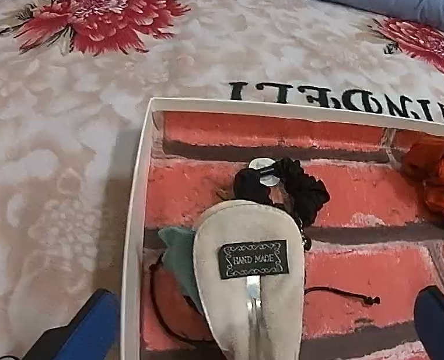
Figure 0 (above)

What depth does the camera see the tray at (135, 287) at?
roughly 17.6 centimetres
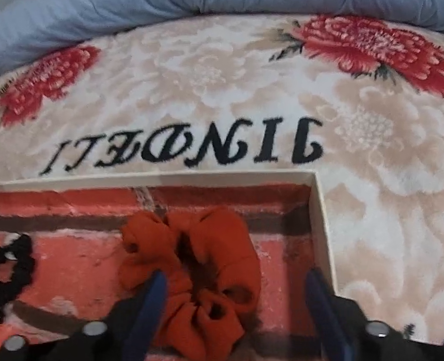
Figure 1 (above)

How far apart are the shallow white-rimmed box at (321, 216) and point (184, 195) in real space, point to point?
roughly 9.2 centimetres
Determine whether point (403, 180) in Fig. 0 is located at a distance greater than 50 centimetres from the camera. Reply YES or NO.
NO
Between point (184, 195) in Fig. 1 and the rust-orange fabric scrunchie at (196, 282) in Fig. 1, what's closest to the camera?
the rust-orange fabric scrunchie at (196, 282) in Fig. 1
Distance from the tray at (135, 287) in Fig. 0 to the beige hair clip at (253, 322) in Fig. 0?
roughly 6.4 centimetres
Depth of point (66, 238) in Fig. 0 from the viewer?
roughly 20.5 centimetres
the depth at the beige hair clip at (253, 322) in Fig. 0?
roughly 15.3 centimetres
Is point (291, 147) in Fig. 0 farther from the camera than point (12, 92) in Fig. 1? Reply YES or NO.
NO
